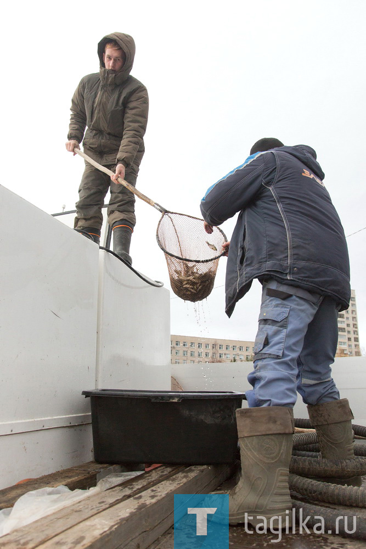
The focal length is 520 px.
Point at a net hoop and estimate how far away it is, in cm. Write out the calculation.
Pixel: (186, 258)
Opposite edges: (157, 227), (221, 256)
Apparent span = √((221 - 157)² + (256 - 227)²) = 70 px
True span ≈ 42.3 cm
Distance = focal length × true span / apparent span = 520 × 42.3 / 70 = 314.2 cm
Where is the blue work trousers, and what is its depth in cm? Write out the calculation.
Pixel: (294, 350)
Opposite edges: (285, 405), (305, 292)
Apparent span = √((305 - 285)² + (405 - 292)²) = 115 px
True span ≈ 48.0 cm
Distance = focal length × true span / apparent span = 520 × 48.0 / 115 = 217.0 cm
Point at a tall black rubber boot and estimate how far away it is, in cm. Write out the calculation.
Pixel: (122, 240)
Opposite edges: (119, 221), (129, 264)
Apparent span = √((129 - 119)² + (264 - 221)²) = 44 px
True span ≈ 28.2 cm
Distance = focal length × true span / apparent span = 520 × 28.2 / 44 = 333.3 cm
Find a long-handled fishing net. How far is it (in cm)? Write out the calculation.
Pixel: (183, 246)
Opposite edges: (78, 149), (212, 287)
Apparent span = √((212 - 78)² + (287 - 149)²) = 192 px
True span ≈ 123.9 cm
Distance = focal length × true span / apparent span = 520 × 123.9 / 192 = 335.6 cm
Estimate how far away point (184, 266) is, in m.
3.196
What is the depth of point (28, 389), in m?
2.121
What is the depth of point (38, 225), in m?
2.250
